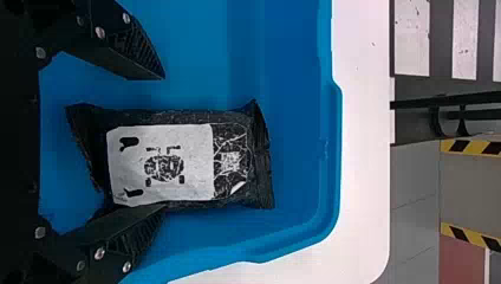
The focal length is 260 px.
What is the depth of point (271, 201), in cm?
21.9
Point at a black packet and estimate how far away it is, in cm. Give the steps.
Position in the image: (183, 159)
Opposite edges: (85, 158), (268, 154)
Span in the image = √((268 − 85)² + (158 − 154)²) = 183 px
Physical span ≈ 12.8 cm
Distance from the camera = focal length × physical span / span in the image = 260 × 12.8 / 183 = 18.2 cm
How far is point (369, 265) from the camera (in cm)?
34.3
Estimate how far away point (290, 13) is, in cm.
21.2
